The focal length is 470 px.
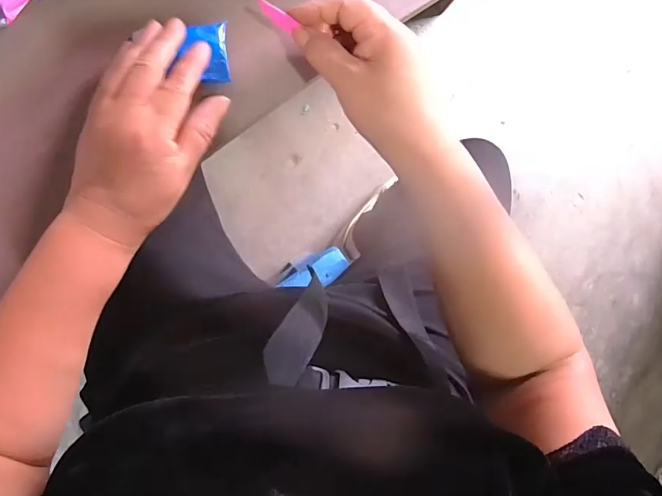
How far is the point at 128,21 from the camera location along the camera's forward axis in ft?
1.028

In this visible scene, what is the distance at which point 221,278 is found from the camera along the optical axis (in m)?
0.435

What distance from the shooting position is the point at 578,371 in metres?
0.295

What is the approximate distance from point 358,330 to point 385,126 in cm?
17.3

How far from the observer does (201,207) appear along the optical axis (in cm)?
52.8

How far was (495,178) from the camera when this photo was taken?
56.2 cm

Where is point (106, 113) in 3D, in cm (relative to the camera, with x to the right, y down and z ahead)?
(-14.1, -8.6, 26.4)

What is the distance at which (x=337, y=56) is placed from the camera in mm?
286

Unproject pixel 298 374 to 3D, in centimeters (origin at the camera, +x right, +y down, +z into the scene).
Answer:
(-2.1, 8.7, 31.2)

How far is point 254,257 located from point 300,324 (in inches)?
25.47

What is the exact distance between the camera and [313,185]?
3.334 ft

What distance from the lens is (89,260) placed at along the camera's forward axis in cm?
27.6

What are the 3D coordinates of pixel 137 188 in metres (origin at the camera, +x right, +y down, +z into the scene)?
(-0.120, -0.037, 0.272)

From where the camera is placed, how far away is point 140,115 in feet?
0.862
